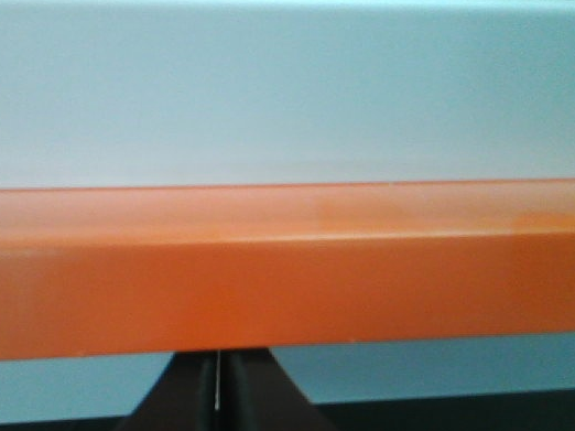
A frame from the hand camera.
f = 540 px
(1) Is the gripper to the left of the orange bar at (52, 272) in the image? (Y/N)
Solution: N
